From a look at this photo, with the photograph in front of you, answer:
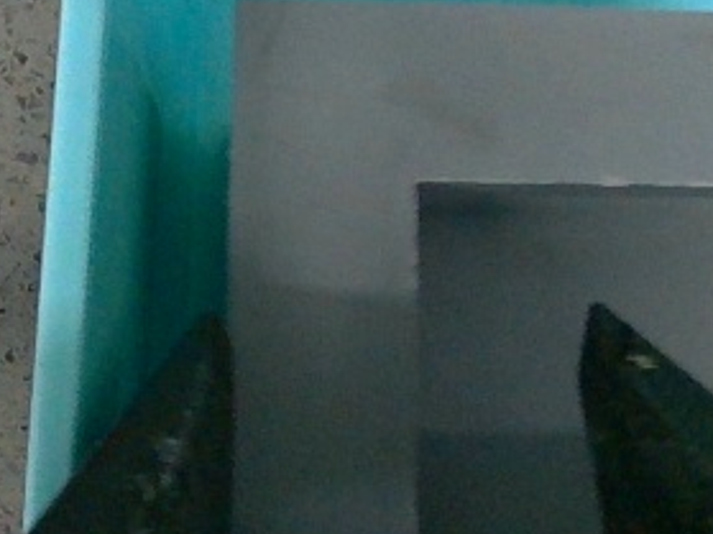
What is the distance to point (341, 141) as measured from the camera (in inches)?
4.31

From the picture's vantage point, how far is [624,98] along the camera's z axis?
0.373 ft

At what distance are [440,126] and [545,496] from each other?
42 millimetres

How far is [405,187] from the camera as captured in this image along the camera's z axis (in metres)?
0.110

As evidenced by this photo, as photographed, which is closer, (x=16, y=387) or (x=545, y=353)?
(x=545, y=353)

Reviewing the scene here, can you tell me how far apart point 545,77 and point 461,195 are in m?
0.016

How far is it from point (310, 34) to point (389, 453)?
0.148 feet

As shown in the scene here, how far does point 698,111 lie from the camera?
0.376 ft

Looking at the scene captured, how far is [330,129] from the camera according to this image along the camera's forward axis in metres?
0.109

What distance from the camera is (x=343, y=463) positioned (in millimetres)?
105

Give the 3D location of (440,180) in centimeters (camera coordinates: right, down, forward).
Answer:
(0.9, -1.0, 11.1)

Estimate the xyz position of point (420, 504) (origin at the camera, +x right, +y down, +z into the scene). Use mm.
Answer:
(7, 25, 114)

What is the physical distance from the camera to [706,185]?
114 millimetres

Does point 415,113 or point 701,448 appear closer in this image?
point 701,448

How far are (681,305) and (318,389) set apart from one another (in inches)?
1.73

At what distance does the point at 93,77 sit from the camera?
91 millimetres

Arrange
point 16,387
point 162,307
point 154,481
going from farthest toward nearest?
point 16,387
point 162,307
point 154,481

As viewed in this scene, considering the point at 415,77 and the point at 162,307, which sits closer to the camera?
the point at 415,77

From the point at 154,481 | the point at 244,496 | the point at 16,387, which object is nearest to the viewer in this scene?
the point at 154,481

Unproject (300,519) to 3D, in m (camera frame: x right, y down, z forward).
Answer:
(-0.006, 0.025, 0.104)

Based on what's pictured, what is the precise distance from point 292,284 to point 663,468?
0.132ft

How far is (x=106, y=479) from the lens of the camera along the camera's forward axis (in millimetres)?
77
